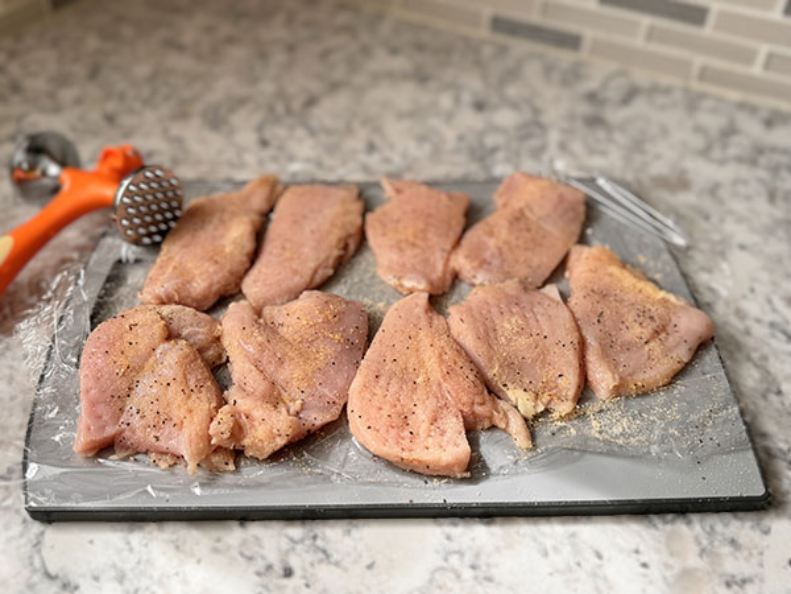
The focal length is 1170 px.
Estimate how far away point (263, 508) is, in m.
0.689
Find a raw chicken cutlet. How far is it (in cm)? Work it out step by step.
Position in the image: (423, 395)
Endpoints: (382, 321), (466, 474)
Apparent span = sqrt((466 - 382)^2 + (474 - 321)^2) = 175 px
Actual span: about 10.8 cm
Depth = focal length * actual span / apparent span = 1170 * 10.8 / 175 = 72.2 cm
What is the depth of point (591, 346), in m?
0.759
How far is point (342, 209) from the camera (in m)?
0.849
